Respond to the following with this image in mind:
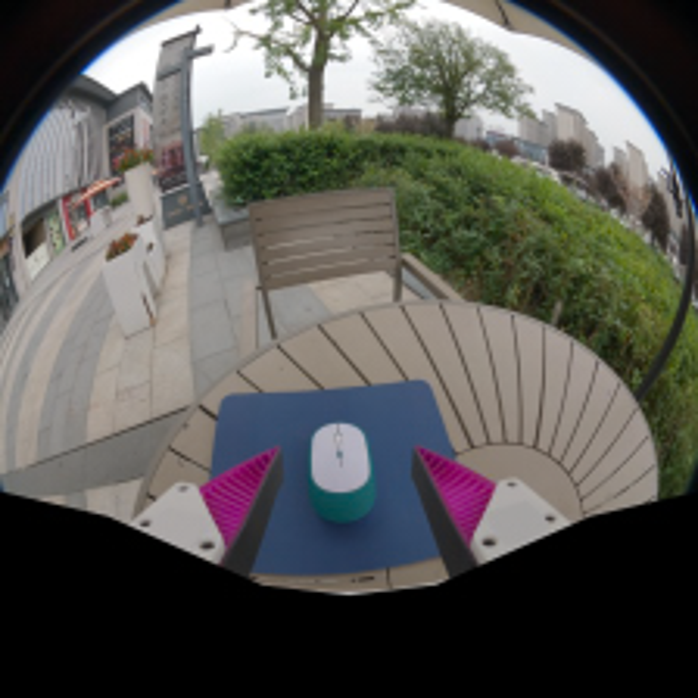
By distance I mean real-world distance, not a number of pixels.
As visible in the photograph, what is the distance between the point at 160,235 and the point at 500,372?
3.322 m

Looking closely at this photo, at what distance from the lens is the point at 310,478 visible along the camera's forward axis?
0.797 ft

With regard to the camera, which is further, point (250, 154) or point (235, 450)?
point (250, 154)

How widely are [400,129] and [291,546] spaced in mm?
5805

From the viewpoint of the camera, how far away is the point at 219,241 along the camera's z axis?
2.666 metres

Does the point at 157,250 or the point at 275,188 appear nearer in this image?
the point at 157,250

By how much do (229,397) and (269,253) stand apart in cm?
58.8

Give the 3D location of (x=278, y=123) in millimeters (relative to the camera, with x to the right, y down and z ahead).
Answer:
(-1183, -3773, 3253)

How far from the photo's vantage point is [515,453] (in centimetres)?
25.4

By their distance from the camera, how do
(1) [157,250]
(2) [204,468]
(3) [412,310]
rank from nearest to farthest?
(2) [204,468]
(3) [412,310]
(1) [157,250]

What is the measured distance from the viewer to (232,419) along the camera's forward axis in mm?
289

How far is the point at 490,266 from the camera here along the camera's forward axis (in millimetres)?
1607

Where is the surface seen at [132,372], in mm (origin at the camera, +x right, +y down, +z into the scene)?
(-1352, 153, 1285)

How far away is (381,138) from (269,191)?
1.645 meters

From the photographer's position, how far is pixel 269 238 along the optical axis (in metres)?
0.756

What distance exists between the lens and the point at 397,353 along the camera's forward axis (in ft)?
1.227

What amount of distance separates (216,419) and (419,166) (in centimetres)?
301.3

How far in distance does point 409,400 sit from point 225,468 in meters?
0.222

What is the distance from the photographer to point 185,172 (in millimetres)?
3285

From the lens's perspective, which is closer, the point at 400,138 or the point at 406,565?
the point at 406,565

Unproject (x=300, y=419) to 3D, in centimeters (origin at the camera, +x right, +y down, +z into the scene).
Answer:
(-5.4, 8.0, 29.5)

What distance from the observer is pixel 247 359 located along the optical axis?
1.215ft

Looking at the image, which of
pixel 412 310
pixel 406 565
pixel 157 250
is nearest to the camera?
pixel 406 565
